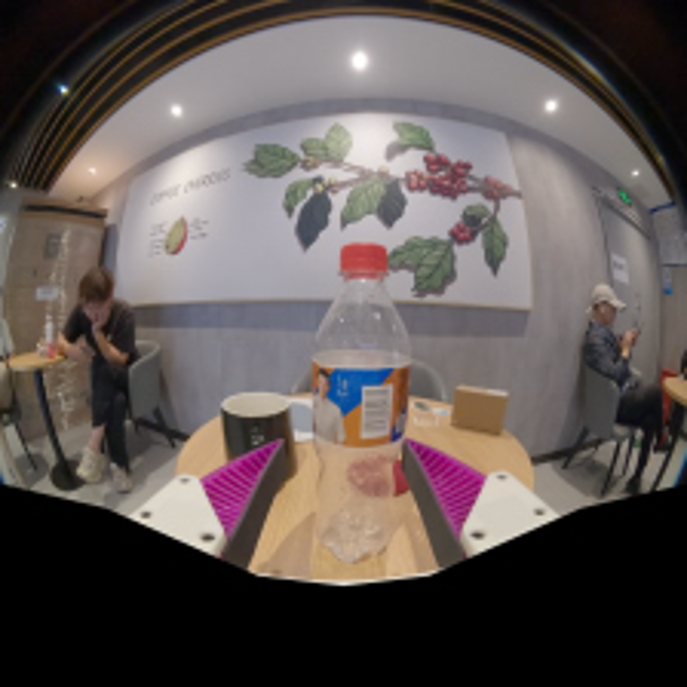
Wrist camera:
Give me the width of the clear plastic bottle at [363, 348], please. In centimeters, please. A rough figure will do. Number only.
6
